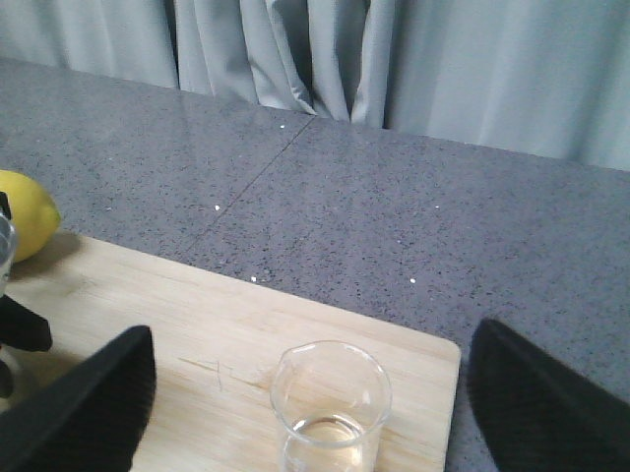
[INFO] the lemon at (35, 220) sideways distance from gripper (mm; use signs: + is left): 182
